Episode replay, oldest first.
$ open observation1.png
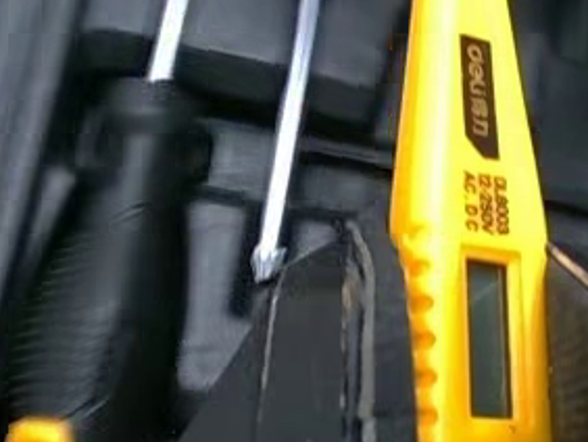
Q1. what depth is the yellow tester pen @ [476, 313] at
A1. It's roughly 8.1 cm from the lens.

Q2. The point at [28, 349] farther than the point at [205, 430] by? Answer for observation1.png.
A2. Estimated 8.8 cm.

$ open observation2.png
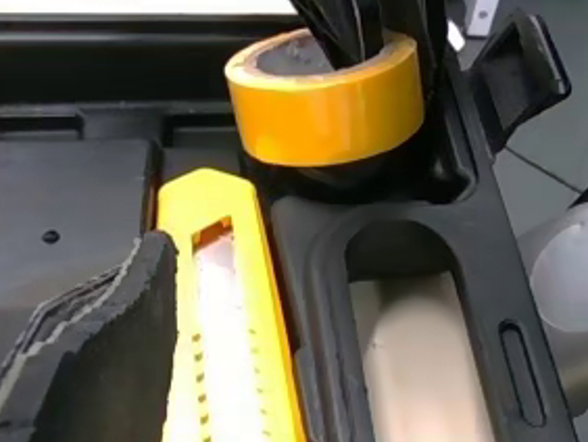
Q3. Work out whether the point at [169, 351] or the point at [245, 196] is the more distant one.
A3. I'd go with the point at [245, 196].

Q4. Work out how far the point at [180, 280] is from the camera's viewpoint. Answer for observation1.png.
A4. Close to 16.2 cm.

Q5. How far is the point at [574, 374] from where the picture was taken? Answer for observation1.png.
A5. I'd say 7.1 cm.

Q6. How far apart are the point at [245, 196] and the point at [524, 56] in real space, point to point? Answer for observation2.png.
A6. Looks like 8.2 cm.

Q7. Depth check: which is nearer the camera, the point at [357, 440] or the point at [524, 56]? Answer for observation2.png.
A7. The point at [357, 440] is nearer the lens.

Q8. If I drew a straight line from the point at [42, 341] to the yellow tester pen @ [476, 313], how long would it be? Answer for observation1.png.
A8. 9.4 cm or so.

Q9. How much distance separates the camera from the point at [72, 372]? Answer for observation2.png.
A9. Roughly 6.8 cm from the viewpoint.

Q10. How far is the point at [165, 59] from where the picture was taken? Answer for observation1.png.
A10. Estimated at 18.1 cm.

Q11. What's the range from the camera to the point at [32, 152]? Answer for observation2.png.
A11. 22.1 cm.

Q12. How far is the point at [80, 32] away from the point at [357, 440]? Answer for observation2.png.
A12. It's about 13.4 cm.

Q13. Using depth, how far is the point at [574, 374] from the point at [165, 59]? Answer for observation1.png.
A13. My estimate is 13.0 cm.

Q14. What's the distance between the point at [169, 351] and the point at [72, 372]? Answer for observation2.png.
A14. Estimated: 2.8 cm.

